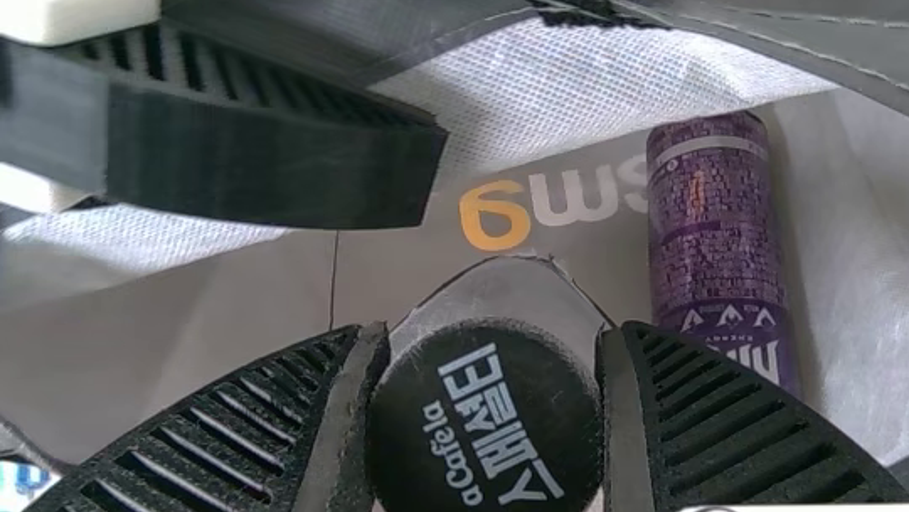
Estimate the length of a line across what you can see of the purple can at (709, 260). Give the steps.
Real size ≈ 6.0 cm
Edges: (649, 268), (780, 252)
Size in pixels = √((780 − 649)² + (268 − 252)²) = 132 px
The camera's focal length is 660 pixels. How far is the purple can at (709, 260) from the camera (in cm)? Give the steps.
Depth = focal length × real size ÷ size in pixels = 660 × 6.0 ÷ 132 = 30.0 cm
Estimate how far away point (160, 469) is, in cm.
8.0
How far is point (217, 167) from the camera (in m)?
0.12
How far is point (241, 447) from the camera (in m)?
0.09
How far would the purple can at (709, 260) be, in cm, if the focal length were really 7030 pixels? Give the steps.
Depth = focal length × real size ÷ size in pixels = 7030 × 6.0 ÷ 132 = 319.5 cm
